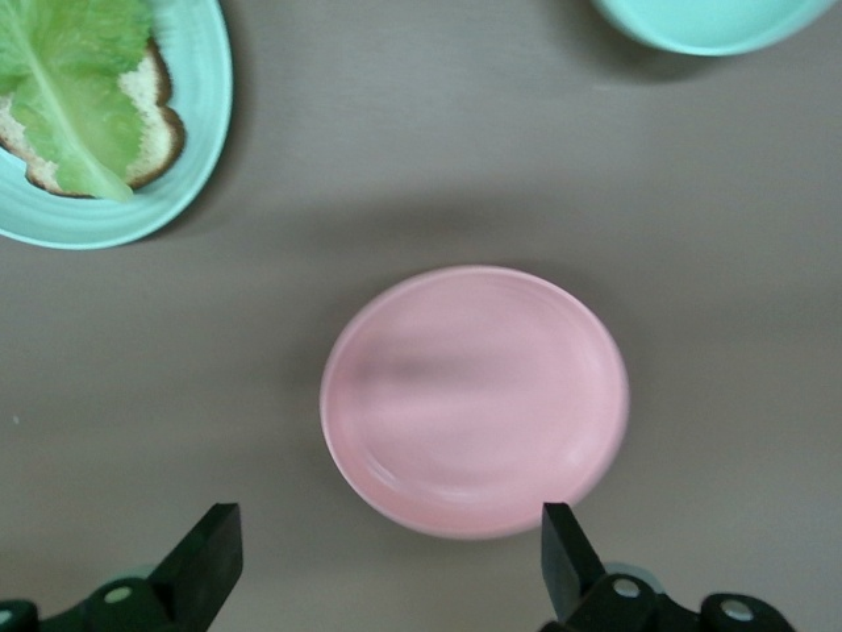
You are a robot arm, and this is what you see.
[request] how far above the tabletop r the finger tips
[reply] about 18.4cm
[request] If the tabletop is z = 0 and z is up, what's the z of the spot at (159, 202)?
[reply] about 1.5cm
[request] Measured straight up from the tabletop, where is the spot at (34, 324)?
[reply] about 0.0cm
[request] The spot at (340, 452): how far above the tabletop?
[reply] about 2.2cm
